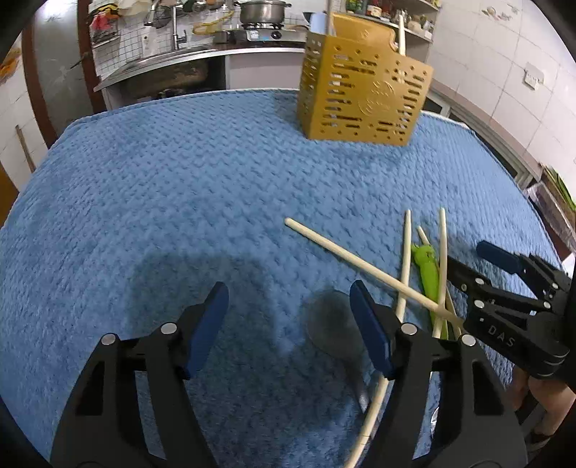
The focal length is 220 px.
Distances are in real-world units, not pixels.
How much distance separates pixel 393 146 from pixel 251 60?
91.2 cm

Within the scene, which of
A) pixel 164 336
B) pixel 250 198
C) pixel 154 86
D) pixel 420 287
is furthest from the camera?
pixel 154 86

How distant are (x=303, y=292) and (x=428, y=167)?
24.7 cm

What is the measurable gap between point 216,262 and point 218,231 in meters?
0.026

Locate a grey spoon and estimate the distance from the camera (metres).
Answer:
(332, 324), 0.126 metres

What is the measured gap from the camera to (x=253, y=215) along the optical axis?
0.563ft

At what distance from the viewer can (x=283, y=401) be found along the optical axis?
0.316 ft

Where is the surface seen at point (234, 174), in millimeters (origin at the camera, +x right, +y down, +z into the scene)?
(-49, -51, 199)

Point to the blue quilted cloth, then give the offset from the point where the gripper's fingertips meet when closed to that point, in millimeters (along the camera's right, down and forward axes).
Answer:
[162,198], offset (-112, -63, 44)

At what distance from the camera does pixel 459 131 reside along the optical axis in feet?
1.285

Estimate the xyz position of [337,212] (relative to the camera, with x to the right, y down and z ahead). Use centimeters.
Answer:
(4.2, -1.4, 18.2)

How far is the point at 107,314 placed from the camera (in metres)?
0.109

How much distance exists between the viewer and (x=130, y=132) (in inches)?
9.73

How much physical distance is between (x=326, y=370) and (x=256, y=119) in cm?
28.8

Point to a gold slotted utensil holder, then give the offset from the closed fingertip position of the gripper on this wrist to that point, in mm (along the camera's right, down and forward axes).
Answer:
[364, 94], offset (86, -187, 75)

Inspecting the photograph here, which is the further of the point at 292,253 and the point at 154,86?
the point at 154,86

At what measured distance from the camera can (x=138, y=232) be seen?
0.152 metres

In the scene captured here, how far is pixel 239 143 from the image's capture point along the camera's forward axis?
232mm

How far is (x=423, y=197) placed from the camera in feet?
0.685

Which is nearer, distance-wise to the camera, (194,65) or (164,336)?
(164,336)

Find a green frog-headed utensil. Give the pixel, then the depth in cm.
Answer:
[428, 273], 14.2 cm
